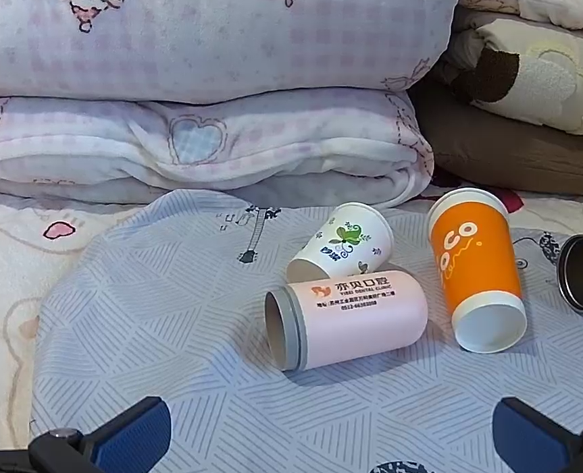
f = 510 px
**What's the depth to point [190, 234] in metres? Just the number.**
0.518

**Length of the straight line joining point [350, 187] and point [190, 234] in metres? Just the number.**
0.195

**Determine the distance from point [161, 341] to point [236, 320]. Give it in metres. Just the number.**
0.063

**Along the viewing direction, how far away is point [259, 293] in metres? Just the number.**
0.428

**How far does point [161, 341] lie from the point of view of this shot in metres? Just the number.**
0.383

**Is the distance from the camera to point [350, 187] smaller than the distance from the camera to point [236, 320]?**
no

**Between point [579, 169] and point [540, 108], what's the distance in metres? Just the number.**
0.121

